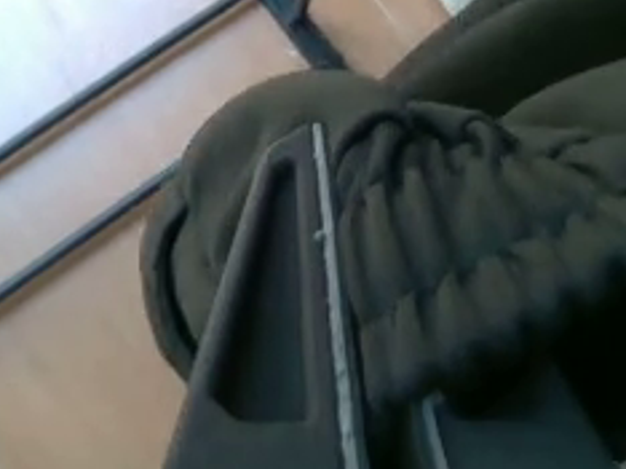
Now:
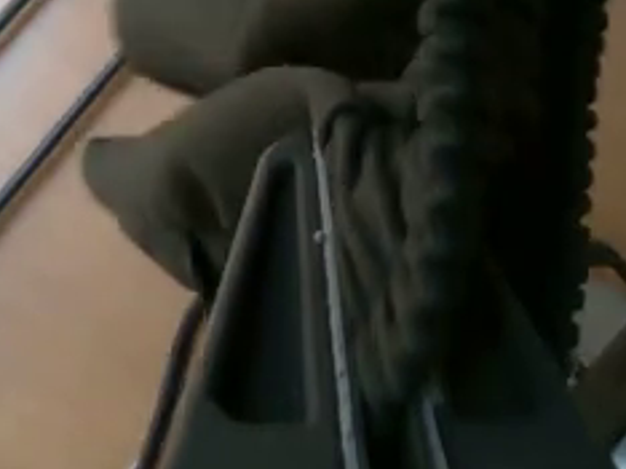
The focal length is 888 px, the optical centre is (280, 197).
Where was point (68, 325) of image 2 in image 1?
[151, 343]
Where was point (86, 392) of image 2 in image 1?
[150, 413]
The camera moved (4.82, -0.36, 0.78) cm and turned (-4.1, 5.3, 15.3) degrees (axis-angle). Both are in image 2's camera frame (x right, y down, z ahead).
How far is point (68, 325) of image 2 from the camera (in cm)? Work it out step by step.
Match in image 1: (151, 343)
Lens distortion: small
With the camera's turn undone = (151, 343) rotated by (4.1, -5.3, -15.3) degrees = (104, 321)
Shift in x = 104 - 68 = 36 px
Pixels from centre = 104 - 280 = -176 px
Depth = (focal length * move right - pixels from centre * move ahead) / shift = (888 * 4.82 - (-176) * 0.78) / 36 = (4280.16 - (-137.28)) / 36 = 4417.44 / 36 = 122.7 cm
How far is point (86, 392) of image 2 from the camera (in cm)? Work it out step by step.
Match in image 1: (150, 413)
Lens distortion: small
With the camera's turn undone = (150, 413) rotated by (4.1, -5.3, -15.3) degrees = (122, 387)
Shift in x = 122 - 86 = 36 px
Pixels from centre = 122 - 280 = -158 px
Depth = (focal length * move right - pixels from centre * move ahead) / shift = (888 * 4.82 - (-158) * 0.78) / 36 = (4280.16 - (-123.24)) / 36 = 4403.4 / 36 = 122.3 cm
